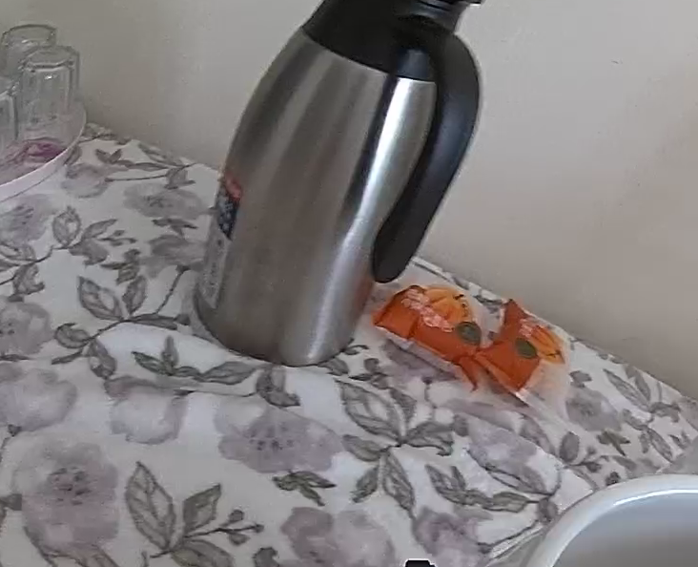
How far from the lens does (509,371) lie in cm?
43.3

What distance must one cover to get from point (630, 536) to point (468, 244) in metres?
0.471

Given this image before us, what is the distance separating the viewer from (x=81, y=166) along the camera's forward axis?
52.5 cm

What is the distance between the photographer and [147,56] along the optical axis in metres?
0.562

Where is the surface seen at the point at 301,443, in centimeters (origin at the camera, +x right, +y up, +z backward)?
(-3.0, -9.6, -35.0)

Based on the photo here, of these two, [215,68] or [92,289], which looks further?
[215,68]

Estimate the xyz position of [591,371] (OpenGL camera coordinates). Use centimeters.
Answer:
(23.0, -7.9, -52.0)

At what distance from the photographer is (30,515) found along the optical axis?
0.870 feet

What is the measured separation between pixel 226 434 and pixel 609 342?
1.437 feet

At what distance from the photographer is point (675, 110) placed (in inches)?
18.01

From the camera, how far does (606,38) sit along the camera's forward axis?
1.470 ft

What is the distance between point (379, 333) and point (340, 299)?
0.277 ft

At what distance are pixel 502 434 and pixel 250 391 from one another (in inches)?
7.10

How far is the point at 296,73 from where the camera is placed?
12.47 inches

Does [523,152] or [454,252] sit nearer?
[523,152]

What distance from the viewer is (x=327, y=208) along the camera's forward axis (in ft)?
1.127

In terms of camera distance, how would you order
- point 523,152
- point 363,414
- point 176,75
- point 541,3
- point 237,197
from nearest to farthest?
point 237,197, point 363,414, point 541,3, point 523,152, point 176,75

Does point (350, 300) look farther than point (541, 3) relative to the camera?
No

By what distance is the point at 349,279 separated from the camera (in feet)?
1.247

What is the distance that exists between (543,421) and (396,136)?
253mm

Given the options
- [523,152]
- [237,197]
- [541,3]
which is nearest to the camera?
[237,197]

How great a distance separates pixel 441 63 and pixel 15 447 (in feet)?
0.982

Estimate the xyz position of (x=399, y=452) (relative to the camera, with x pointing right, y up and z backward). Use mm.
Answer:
(31, -109, -366)
